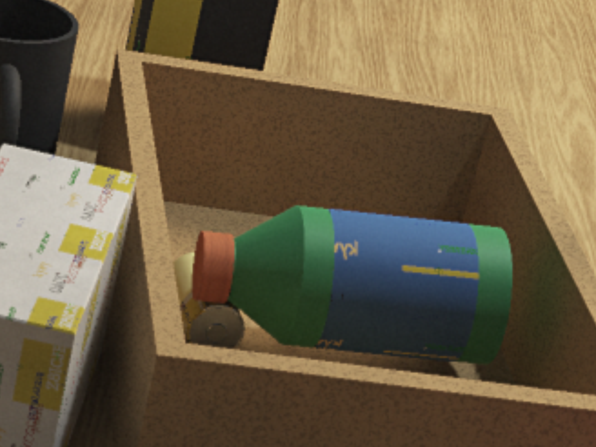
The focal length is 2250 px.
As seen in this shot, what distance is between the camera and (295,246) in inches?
37.41

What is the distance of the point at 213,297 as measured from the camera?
96.1cm

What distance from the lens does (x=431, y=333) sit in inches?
37.89

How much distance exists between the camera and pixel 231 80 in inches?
42.98

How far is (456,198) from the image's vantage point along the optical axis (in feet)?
3.726

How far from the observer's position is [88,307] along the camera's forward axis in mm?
834

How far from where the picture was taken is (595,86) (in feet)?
4.637
